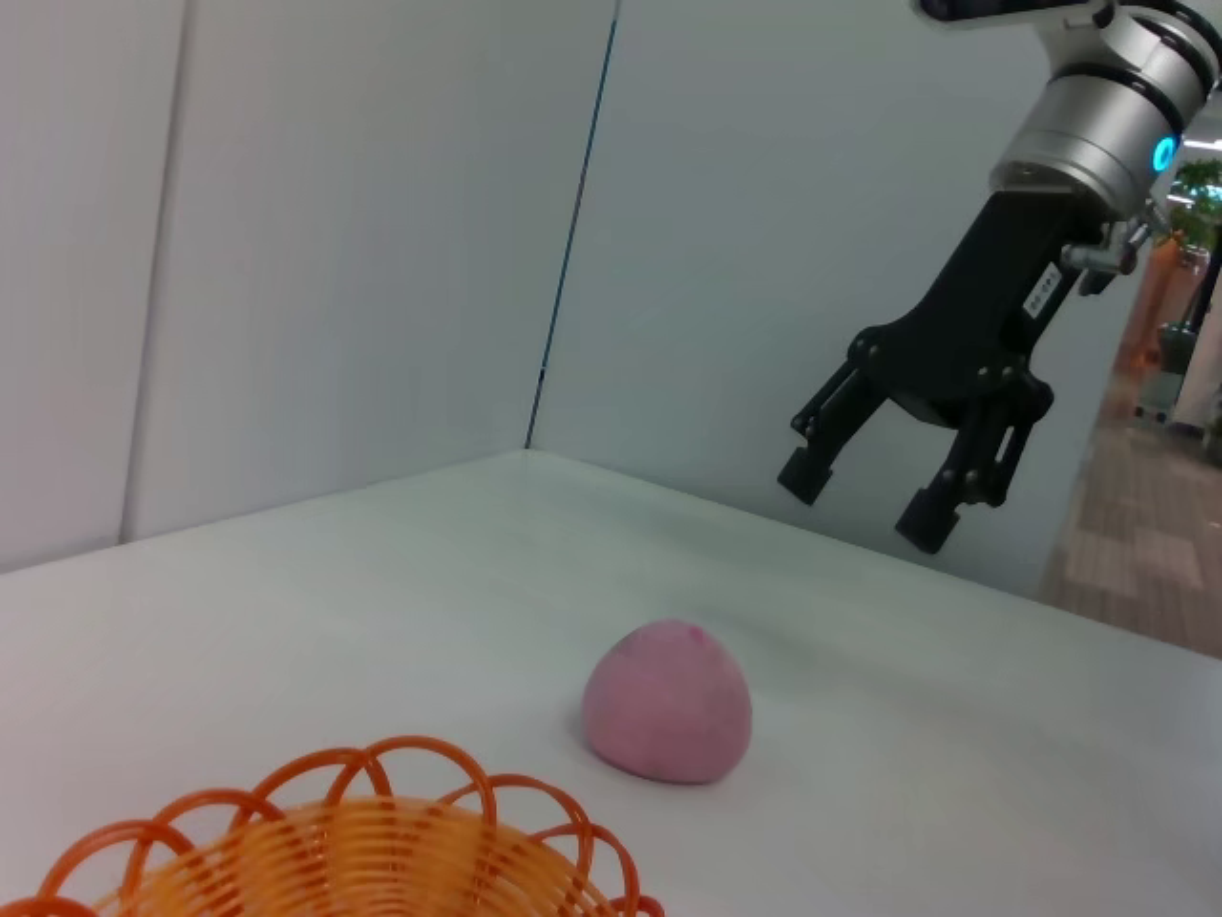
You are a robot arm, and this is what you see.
If the left half of the photo were blacked out, could you still see the part of the basket at [375, 854]?
Answer: no
From which side should air be blown at the basket at [375, 854] to move it away from the photo's middle, right or left?
Answer: right
